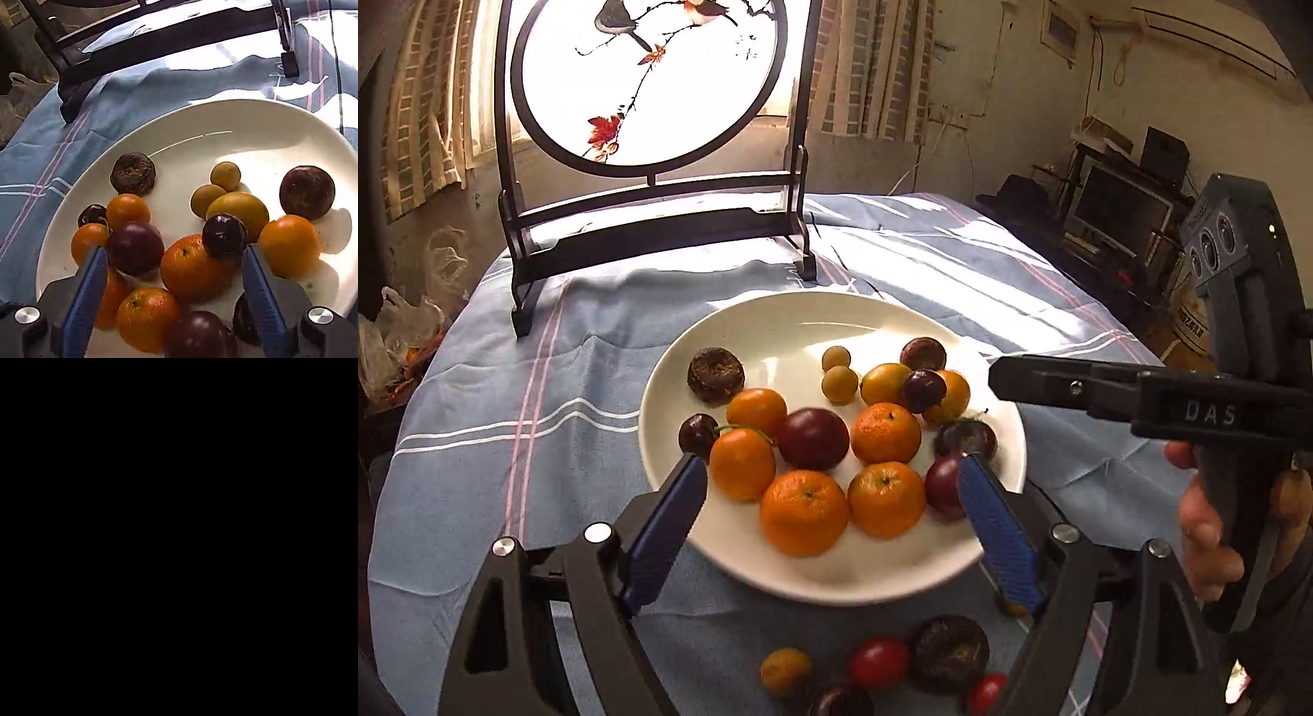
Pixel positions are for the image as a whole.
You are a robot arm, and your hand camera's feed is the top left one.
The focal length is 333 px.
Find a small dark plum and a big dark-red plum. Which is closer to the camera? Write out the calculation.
Small dark plum: pixel (224, 235), depth: about 18.4 cm
Big dark-red plum: pixel (136, 249), depth: about 21.6 cm
Compare the depths: 18.4 < 21.6
Closer: small dark plum
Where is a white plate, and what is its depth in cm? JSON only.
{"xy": [353, 287], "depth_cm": 14.4}
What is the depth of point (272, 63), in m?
0.39
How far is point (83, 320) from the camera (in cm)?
8.8
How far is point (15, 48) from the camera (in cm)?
145.4
